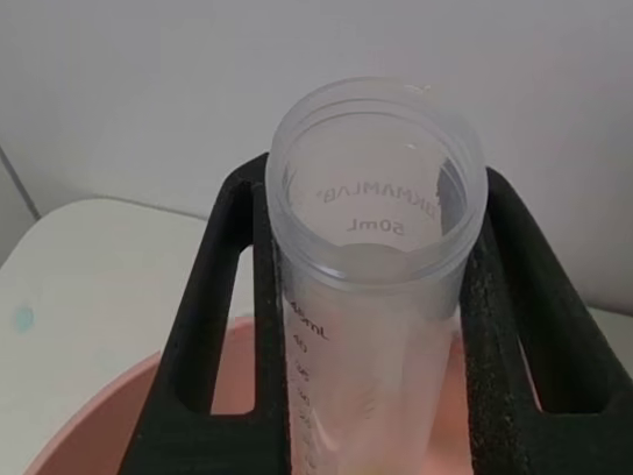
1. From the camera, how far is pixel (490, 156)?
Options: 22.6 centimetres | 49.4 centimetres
22.6 centimetres
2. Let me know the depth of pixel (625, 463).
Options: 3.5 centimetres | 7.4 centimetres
7.4 centimetres
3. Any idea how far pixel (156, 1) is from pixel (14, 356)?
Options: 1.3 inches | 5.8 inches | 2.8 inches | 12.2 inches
5.8 inches
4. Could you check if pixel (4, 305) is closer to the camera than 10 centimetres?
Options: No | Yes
No
